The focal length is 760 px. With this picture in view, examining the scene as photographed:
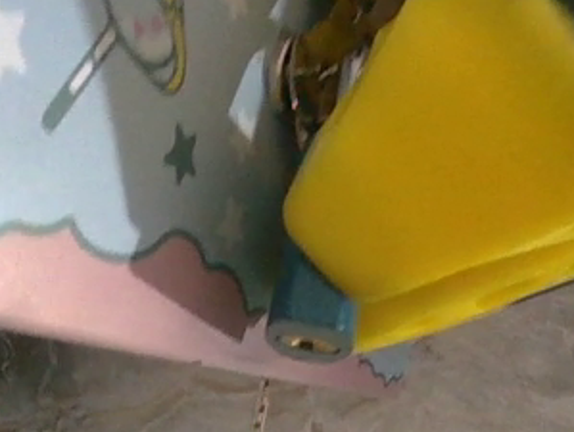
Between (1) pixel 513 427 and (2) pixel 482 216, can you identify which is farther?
(1) pixel 513 427

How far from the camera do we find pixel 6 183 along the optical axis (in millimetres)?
66

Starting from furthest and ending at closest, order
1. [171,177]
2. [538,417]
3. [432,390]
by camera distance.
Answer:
[538,417] > [432,390] > [171,177]

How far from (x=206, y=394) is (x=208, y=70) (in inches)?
6.96

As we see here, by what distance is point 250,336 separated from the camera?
0.104m

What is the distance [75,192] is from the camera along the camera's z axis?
0.241ft

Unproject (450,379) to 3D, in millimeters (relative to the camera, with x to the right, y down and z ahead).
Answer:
(73, 73, 340)

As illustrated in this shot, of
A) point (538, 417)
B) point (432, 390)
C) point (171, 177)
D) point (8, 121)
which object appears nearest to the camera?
point (8, 121)

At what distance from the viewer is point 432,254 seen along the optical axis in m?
0.084

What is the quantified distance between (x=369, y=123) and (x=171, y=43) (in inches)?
0.93

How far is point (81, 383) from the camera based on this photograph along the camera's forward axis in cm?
22.4

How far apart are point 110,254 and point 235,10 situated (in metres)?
0.035

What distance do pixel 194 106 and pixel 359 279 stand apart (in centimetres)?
2.8

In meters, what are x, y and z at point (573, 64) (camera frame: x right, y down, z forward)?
(0.028, -0.015, 0.079)

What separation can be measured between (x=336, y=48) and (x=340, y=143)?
29 millimetres

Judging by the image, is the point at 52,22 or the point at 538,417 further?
the point at 538,417

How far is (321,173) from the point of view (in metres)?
0.086

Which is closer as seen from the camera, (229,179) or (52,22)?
(52,22)

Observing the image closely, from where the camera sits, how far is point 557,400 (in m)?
0.382

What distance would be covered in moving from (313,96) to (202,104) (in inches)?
0.87

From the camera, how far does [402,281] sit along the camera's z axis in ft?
0.283

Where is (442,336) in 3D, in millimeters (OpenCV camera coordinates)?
(73, 57, 360)

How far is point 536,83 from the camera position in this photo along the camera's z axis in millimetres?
80
